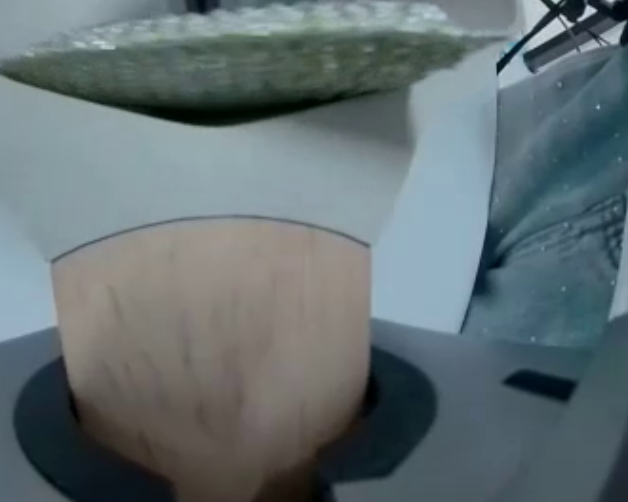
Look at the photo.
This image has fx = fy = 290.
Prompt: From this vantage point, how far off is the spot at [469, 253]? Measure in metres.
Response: roughly 0.208 m

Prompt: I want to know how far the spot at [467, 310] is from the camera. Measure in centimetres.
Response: roughly 21.9 cm

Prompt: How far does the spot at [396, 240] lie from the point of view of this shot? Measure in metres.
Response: roughly 0.179 m

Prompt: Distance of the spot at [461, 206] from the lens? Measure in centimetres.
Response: roughly 19.8 cm

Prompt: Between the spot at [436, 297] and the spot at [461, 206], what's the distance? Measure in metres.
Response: roughly 0.061 m

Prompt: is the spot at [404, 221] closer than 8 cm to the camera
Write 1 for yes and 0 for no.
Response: 0

